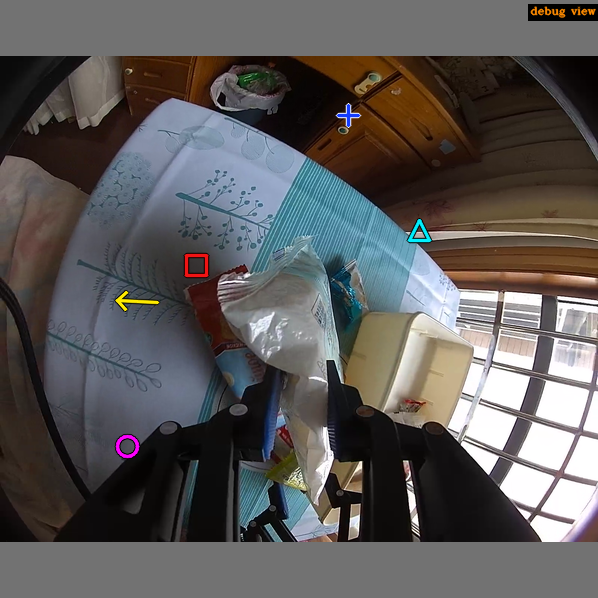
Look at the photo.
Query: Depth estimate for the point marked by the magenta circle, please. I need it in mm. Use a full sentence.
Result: Looking through the camera, the point marked by the magenta circle is about 182 millimetres away.
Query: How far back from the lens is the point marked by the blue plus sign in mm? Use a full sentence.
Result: The range from the camera to the point marked by the blue plus sign is 481 millimetres.
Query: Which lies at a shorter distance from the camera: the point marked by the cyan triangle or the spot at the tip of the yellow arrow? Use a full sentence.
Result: In this photo, of the point marked by the cyan triangle and the spot at the tip of the yellow arrow, the one closer to the camera is the spot at the tip of the yellow arrow.
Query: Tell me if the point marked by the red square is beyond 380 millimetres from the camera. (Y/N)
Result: N
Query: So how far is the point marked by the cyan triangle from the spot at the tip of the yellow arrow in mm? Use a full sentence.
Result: The vector from the point marked by the cyan triangle to the spot at the tip of the yellow arrow has a length of 723 millimetres.
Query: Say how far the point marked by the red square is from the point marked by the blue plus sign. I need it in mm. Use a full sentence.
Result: The distance separating the point marked by the red square and the point marked by the blue plus sign is roughly 638 millimetres.
